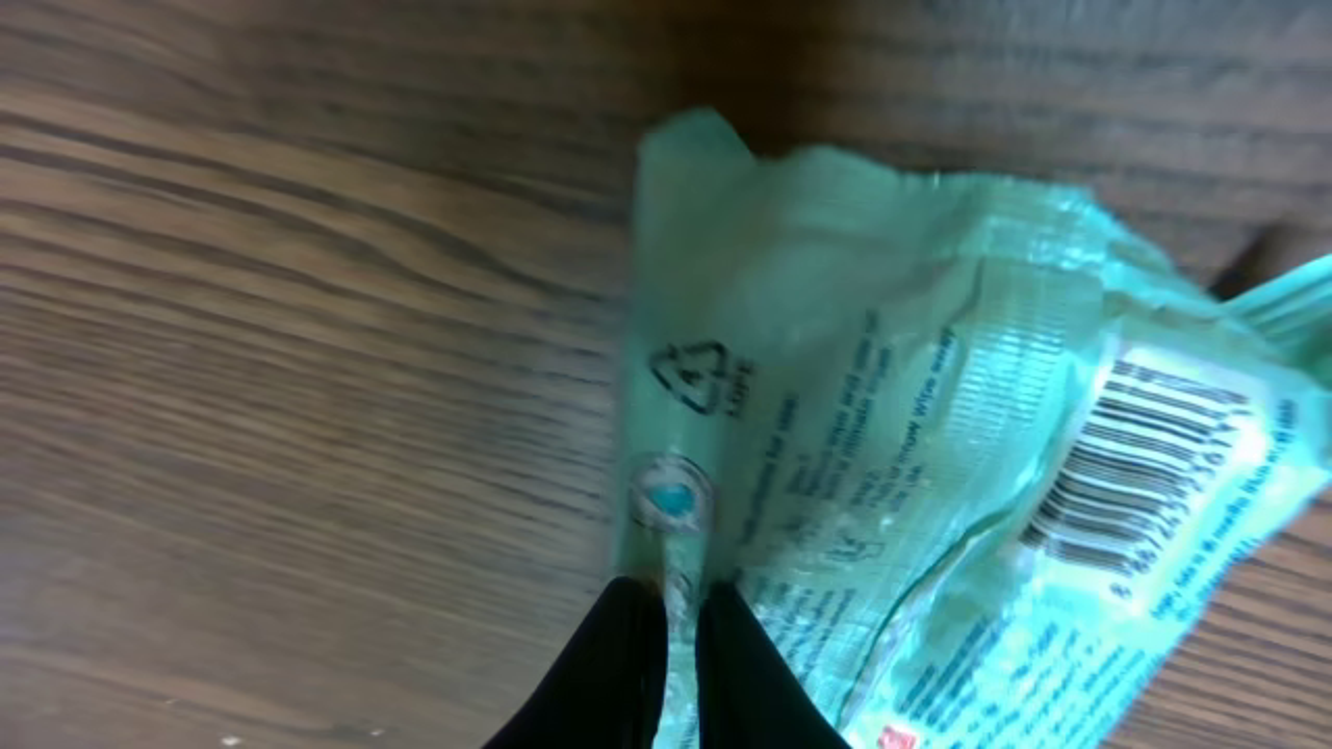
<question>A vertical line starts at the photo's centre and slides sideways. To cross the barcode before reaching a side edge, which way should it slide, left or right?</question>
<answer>right</answer>
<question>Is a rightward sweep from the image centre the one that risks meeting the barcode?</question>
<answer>yes</answer>
